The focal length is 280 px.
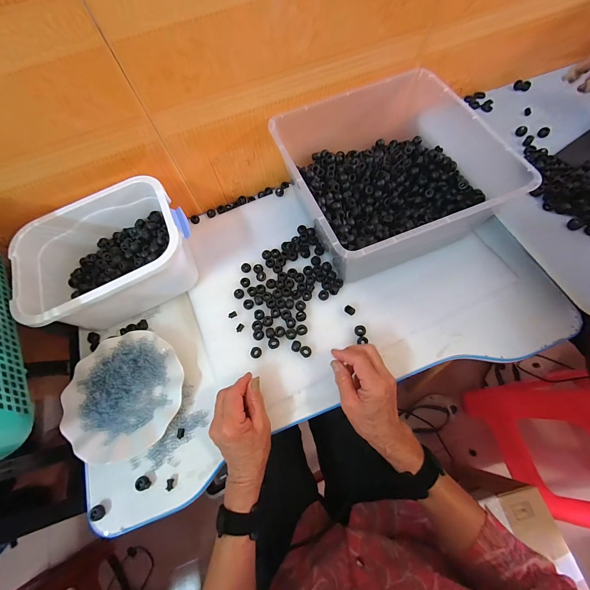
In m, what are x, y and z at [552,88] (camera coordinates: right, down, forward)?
(0.517, -0.414, 0.560)

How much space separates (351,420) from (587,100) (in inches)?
29.88

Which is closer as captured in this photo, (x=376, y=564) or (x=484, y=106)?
(x=376, y=564)

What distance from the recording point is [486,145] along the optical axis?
16.77 inches

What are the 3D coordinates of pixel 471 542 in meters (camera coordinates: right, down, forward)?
(0.196, 0.275, 0.310)

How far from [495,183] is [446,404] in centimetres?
80.5

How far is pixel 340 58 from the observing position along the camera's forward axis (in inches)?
16.98

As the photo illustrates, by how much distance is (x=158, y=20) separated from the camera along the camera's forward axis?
1.055 feet

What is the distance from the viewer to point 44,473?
2.663 ft

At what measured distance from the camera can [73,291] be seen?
1.627 ft

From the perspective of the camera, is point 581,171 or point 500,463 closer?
point 581,171

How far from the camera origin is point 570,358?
3.207 ft

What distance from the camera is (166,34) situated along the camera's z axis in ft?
1.094

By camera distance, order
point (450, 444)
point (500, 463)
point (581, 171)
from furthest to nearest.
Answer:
point (450, 444) → point (500, 463) → point (581, 171)

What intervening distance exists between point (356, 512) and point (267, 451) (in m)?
0.210

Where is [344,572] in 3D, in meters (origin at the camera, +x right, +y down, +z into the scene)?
(0.059, 0.335, 0.337)

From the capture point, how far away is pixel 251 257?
1.686ft

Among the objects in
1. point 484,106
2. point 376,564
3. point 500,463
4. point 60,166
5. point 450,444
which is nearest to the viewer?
point 376,564

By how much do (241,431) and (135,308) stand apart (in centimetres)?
28.6

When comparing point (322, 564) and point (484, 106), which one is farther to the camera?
point (484, 106)

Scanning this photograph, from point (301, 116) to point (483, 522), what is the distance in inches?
24.35

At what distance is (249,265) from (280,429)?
27.6 cm

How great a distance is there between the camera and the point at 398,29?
430 millimetres
